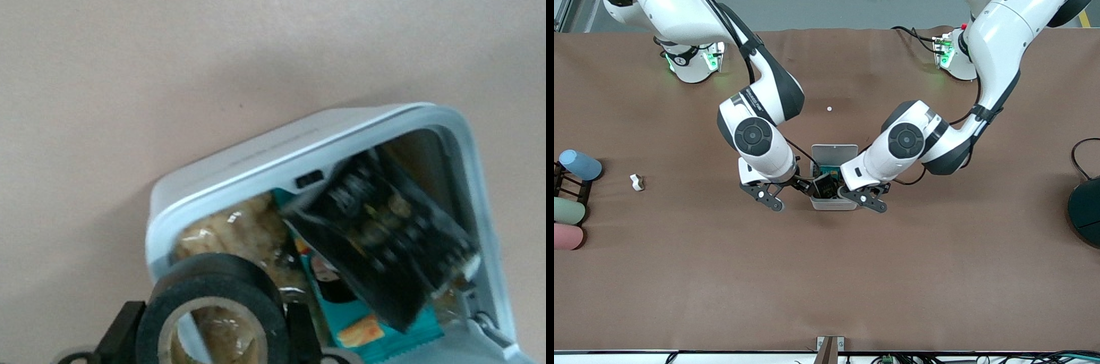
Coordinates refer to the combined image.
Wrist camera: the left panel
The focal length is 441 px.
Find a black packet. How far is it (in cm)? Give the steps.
Position in the image: (386, 237)
Edge pixels: (342, 275), (425, 193)
Apparent size = √((425 − 342)² + (275 − 193)²) = 117 px
Actual size ≈ 5.3 cm
Distance from the camera = focal length × actual size ÷ apparent size = 441 × 5.3 ÷ 117 = 20.0 cm
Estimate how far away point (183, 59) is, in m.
0.277
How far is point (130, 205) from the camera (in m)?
0.285
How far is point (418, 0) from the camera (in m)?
0.302
